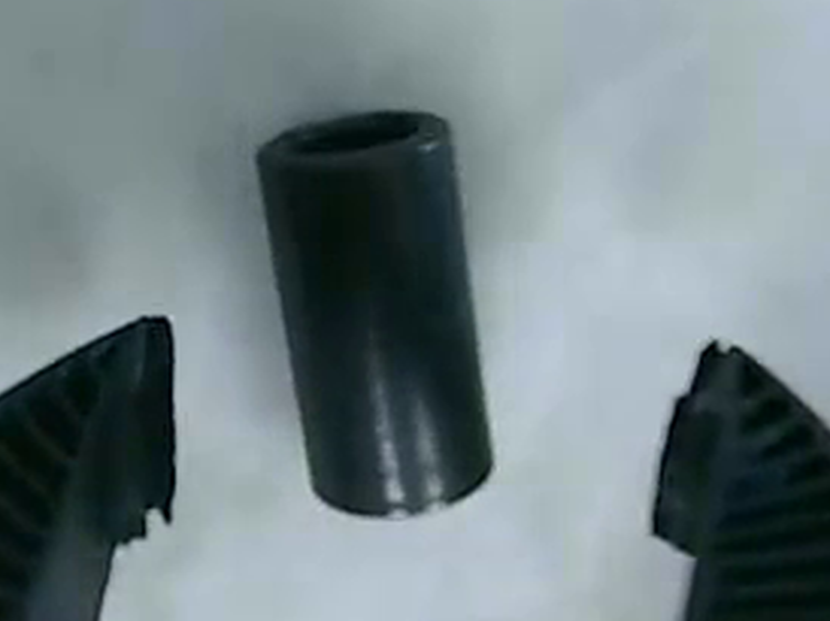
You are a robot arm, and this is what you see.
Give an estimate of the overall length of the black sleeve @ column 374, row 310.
Around 38 mm.

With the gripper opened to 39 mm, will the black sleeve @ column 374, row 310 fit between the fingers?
Yes.

